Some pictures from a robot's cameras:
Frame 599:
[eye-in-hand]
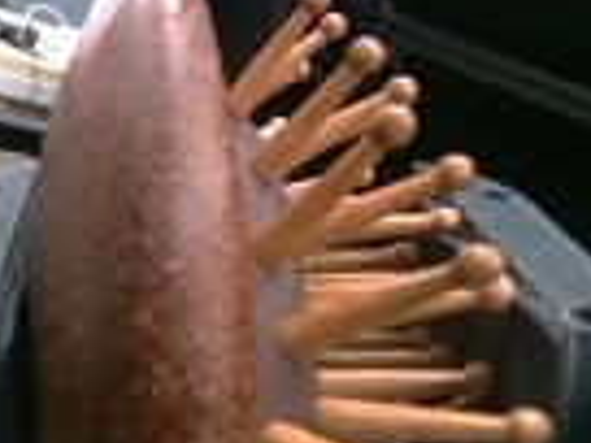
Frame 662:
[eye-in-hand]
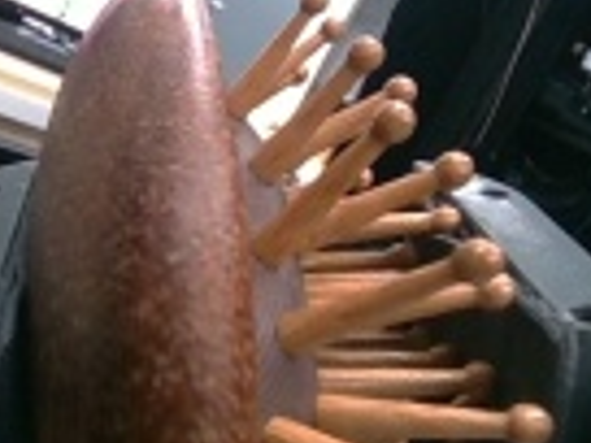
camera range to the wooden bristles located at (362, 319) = 0.090 m.
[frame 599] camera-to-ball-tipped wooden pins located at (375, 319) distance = 0.091 m.
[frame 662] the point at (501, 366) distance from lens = 0.092 m.
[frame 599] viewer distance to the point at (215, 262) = 0.075 m.
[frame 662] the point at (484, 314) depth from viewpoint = 0.094 m.
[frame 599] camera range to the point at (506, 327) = 0.092 m.
